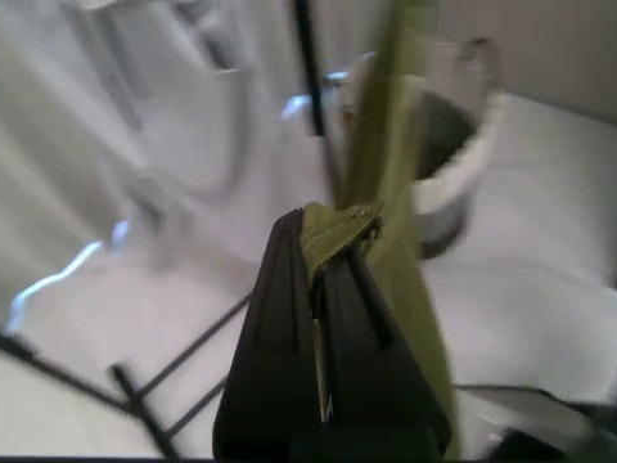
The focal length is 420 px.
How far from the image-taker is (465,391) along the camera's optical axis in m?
0.73

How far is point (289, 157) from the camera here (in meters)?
0.64

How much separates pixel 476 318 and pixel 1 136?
1306mm

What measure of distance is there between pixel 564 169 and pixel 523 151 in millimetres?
129

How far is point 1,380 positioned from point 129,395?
17.97 inches

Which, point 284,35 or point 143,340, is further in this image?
point 284,35

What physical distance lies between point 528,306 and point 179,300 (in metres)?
0.95

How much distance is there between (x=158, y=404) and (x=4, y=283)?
68.2cm

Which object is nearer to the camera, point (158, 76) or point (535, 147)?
point (158, 76)

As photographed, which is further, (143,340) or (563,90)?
(563,90)

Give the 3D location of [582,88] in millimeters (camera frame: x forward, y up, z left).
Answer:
(1407, 456, -867)

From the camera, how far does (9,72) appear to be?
95.3 centimetres

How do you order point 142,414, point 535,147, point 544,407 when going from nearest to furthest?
point 544,407, point 142,414, point 535,147

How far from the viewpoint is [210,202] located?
0.71m

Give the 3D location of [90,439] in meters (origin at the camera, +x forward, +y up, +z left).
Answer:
(1.019, -0.537, 0.562)

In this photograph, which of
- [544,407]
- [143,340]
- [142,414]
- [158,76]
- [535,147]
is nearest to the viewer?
[158,76]

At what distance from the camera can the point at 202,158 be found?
63.3cm

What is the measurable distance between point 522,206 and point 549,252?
0.17 metres

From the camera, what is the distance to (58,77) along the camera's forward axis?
0.52m

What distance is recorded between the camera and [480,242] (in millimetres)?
1216

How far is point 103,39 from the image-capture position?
479mm

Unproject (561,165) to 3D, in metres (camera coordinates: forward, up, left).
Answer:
(1.337, 0.201, -0.761)

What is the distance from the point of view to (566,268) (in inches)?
44.64
